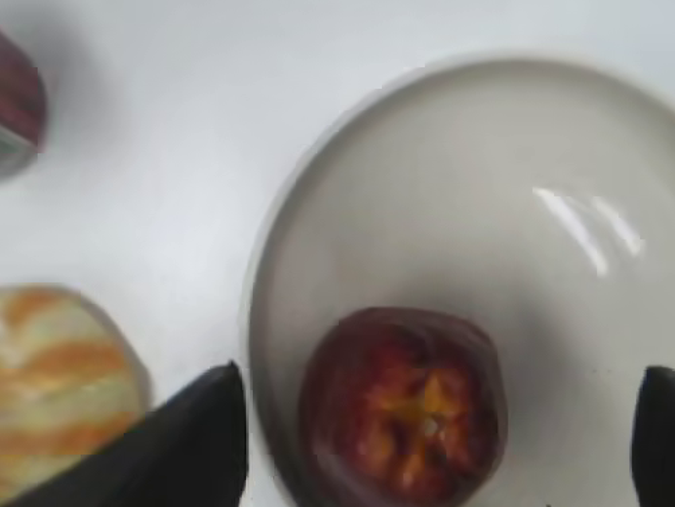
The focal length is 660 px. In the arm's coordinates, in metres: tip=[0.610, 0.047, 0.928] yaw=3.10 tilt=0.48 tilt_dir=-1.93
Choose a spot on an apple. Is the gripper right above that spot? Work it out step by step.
Apple: at (402, 398)
Spot straight below the gripper: (392, 369)
Offset right in the picture ≈ 0.002 m
Offset up in the picture ≈ -0.008 m
Picture right, in the arm's axes = (cos(yaw), sin(yaw)) = (cos(3.10), sin(3.10)) = (-0.999, 0.042)
Picture up, in the arm's axes = (-sin(yaw), cos(yaw)) = (-0.042, -0.999)
Move = offset right × picture right + offset up × picture up = 0.002 × (-0.999, 0.042) + (-0.008) × (-0.042, -0.999) = (-0.002, 0.008) m
Goal = tip + move = (0.610, 0.047) + (-0.002, 0.008) = (0.608, 0.055) m
Distance to move = √((-0.002)² + 0.008²) = 0.008 m
Lined up (within 0.02 m)? 0.008 < 0.02, so yes
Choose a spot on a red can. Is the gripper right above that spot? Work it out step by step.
Red can: at (19, 92)
Spot straight below the gripper: (392, 369)
Offset right in the picture ≈ -0.118 m
Offset up in the picture ≈ 0.085 m
Picture right, in the arm's axes = (cos(yaw), sin(yaw)) = (cos(3.10), sin(3.10)) = (-0.999, 0.042)
Picture up, in the arm's axes = (-sin(yaw), cos(yaw)) = (-0.042, -0.999)
Move = offset right × picture right + offset up × picture up = -0.118 × (-0.999, 0.042) + 0.085 × (-0.042, -0.999) = (0.114, -0.090) m
Goal = tip + move = (0.610, 0.047) + (0.114, -0.090) = (0.724, -0.043) m
Distance to move = √(0.114² + (-0.090)²) = 0.145 m
Lined up (within 0.02 m)? 0.145 ≥ 0.02, so no
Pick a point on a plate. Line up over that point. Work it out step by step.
Plate: at (527, 197)
Spot straight below the gripper: (392, 369)
Offset right in the picture ≈ 0.062 m
Offset up in the picture ≈ 0.063 m
Picture right, in the arm's axes = (cos(yaw), sin(yaw)) = (cos(3.10), sin(3.10)) = (-0.999, 0.042)
Picture up, in the arm's axes = (-sin(yaw), cos(yaw)) = (-0.042, -0.999)
Move = offset right × picture right + offset up × picture up = 0.062 × (-0.999, 0.042) + 0.063 × (-0.042, -0.999) = (-0.065, -0.060) m
Goal = tip + move = (0.610, 0.047) + (-0.065, -0.060) = (0.545, -0.013) m
Distance to move = √((-0.065)² + (-0.060)²) = 0.088 m
Already lined up (within 0.02 m)? 0.088 ≥ 0.02, so no
